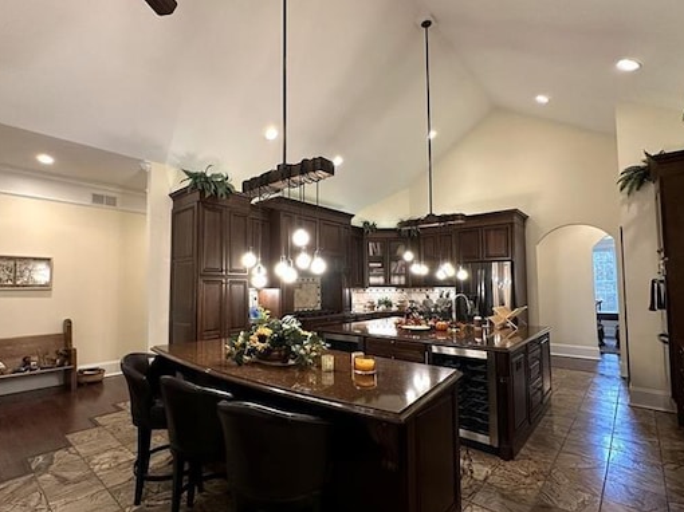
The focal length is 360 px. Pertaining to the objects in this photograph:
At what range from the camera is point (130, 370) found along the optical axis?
2338 mm

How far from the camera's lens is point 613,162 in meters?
6.60

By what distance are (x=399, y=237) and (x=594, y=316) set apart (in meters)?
4.24

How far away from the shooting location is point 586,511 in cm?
250

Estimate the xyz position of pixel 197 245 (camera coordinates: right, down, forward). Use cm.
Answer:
(-196, -13, 467)

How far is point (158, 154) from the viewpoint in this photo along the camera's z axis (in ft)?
15.8

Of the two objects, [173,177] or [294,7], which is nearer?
[294,7]

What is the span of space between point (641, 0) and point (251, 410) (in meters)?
4.25

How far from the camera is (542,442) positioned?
11.6 feet

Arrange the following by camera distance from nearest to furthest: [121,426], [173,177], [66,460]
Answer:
[66,460] → [121,426] → [173,177]

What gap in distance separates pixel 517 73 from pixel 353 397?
547 cm

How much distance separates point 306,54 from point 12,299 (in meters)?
5.38

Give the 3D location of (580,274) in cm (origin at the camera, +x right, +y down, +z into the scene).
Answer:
(496, 40, 800)

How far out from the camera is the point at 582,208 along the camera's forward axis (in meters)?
6.83

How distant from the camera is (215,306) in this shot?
4817 millimetres

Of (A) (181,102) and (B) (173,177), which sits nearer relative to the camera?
(A) (181,102)

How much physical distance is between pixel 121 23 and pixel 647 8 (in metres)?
4.57

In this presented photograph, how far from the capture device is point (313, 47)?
4.60 meters

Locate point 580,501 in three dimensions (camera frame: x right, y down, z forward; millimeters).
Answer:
(1651, 1731, 2603)

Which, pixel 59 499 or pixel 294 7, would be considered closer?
pixel 59 499

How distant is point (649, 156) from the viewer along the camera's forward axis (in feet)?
14.4

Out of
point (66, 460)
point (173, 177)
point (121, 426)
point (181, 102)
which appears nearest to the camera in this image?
point (66, 460)

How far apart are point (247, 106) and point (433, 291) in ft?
17.6
